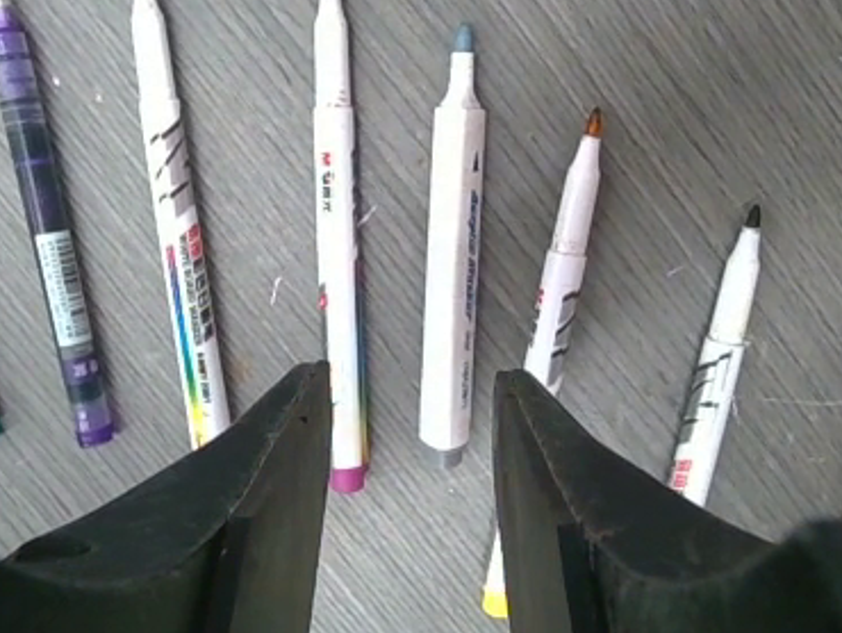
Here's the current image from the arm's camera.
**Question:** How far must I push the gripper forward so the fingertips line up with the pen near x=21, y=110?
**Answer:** Looks like 0.094 meters.

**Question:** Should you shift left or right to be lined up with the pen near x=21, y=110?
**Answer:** I'm going with left.

